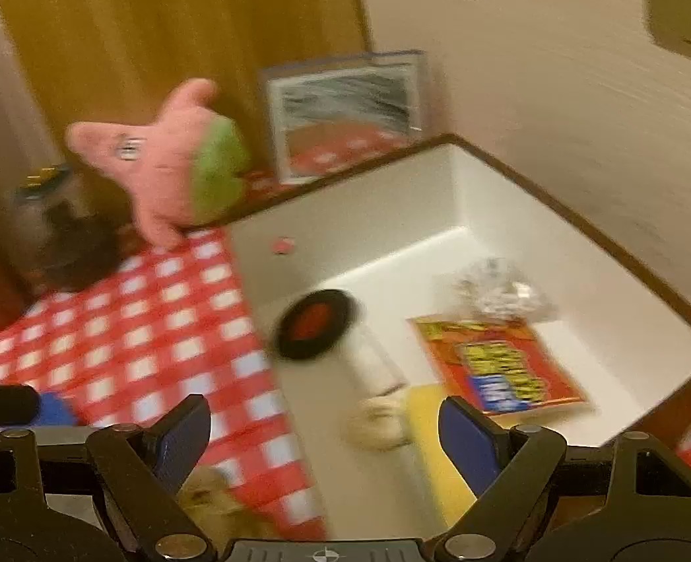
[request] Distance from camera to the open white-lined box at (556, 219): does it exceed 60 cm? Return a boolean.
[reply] false
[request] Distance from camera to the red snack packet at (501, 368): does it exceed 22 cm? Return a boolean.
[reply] true
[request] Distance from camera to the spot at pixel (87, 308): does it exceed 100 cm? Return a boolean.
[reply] false
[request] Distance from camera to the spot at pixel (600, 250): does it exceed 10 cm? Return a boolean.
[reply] true
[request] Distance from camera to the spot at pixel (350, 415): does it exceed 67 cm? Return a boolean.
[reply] false
